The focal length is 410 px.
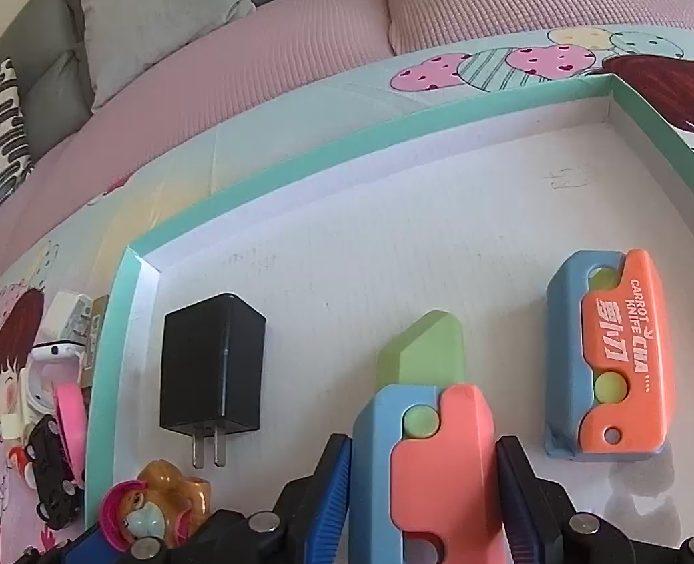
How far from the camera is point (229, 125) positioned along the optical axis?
0.34 m

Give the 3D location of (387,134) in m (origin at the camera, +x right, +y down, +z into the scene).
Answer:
(0.018, -0.073, 0.193)

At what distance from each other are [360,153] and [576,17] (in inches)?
12.19

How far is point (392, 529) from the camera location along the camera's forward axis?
9.0 centimetres

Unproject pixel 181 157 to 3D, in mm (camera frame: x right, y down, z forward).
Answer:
(-153, -115, 341)

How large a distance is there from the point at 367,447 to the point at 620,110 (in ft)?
0.64

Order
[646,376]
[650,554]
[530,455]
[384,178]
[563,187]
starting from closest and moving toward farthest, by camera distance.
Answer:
[650,554]
[646,376]
[530,455]
[563,187]
[384,178]

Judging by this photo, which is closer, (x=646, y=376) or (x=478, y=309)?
(x=646, y=376)

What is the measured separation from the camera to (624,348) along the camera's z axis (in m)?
0.10

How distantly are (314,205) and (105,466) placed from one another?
0.17 metres

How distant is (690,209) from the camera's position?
0.415 ft

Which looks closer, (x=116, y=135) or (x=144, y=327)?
(x=144, y=327)

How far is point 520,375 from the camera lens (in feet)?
0.42

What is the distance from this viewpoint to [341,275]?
0.18 meters

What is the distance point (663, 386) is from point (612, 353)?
0.063 feet

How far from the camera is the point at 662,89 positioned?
177mm

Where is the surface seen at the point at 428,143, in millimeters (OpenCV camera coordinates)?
(38, -70, 196)

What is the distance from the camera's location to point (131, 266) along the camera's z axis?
228mm

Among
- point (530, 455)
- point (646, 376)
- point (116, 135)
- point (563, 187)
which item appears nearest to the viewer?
point (646, 376)

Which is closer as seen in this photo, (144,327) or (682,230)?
(682,230)

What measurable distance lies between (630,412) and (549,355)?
33 millimetres

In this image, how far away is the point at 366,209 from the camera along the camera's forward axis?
0.20 metres

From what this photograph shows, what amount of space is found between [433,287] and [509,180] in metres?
0.07
